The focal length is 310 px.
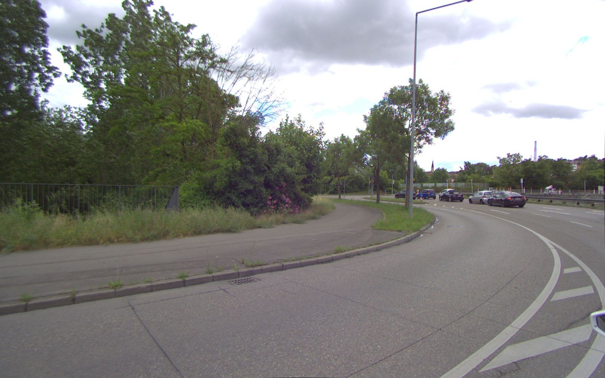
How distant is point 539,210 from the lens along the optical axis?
939 inches

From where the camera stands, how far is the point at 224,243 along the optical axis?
317 inches

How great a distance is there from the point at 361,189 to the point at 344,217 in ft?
211

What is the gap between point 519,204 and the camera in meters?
30.0

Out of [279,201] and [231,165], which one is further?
[279,201]

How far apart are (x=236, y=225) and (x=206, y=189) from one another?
477 cm

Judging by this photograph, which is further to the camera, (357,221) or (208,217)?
(357,221)

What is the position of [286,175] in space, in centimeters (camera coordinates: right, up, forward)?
(-95, 79, 1625)

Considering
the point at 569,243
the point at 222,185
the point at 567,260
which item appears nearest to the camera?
the point at 567,260

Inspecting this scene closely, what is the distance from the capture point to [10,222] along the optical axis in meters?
7.25

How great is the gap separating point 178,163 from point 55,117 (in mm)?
26507

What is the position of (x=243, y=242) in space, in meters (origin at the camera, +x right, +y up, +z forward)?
(-1.63, -1.29, 8.21)

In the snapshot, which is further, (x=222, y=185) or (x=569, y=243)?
(x=222, y=185)

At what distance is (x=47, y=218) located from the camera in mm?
7331

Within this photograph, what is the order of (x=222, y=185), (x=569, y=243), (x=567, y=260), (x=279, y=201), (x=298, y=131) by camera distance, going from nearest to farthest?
(x=567, y=260)
(x=569, y=243)
(x=222, y=185)
(x=279, y=201)
(x=298, y=131)

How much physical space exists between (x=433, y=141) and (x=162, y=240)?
62.9ft

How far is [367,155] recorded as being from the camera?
105ft

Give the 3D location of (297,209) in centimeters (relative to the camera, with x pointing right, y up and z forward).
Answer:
(-39, -96, 1717)

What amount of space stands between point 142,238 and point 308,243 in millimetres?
4359

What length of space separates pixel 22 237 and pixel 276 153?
974 cm

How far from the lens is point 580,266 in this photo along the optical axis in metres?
6.57

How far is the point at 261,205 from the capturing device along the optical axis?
47.3ft

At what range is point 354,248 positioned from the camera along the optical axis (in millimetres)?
8256
